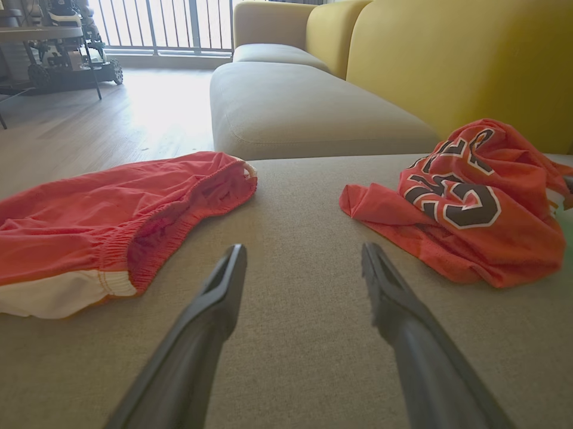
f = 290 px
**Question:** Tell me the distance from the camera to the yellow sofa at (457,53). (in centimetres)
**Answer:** Close to 73.8cm.

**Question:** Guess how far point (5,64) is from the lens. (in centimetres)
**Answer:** About 238.8cm from the camera.

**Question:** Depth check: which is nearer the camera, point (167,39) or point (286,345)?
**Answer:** Point (286,345) sits closer.

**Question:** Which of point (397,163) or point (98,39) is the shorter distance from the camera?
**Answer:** Point (397,163), it seems.

